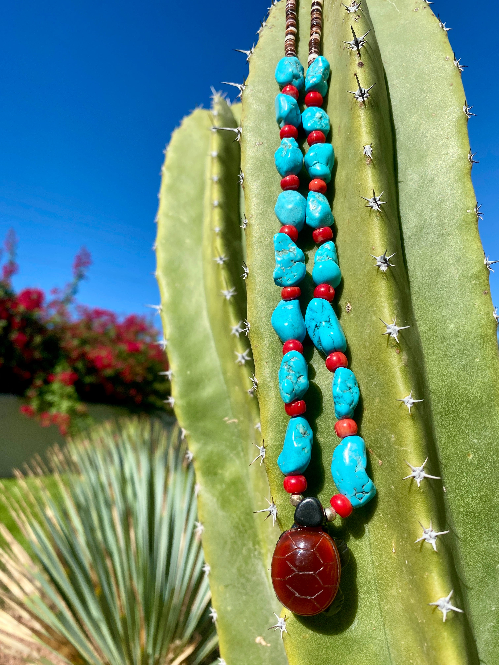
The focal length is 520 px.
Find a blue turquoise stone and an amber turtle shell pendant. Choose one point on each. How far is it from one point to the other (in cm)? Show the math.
Blue turquoise stone: pixel (352, 471), depth ~ 20.4 cm
Amber turtle shell pendant: pixel (307, 563), depth ~ 19.8 cm
Gap in the image plane ~ 3.8 cm
Depth gap = 20.4 - 19.8 = 0.6 cm
Distance = sqrt(gap in the image plane**2 + depth gap**2) = sqrt(3.8**2 + 0.6**2) = 3.8 cm
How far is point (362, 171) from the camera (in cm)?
22.8
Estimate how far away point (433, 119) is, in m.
0.253
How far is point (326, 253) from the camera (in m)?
0.236
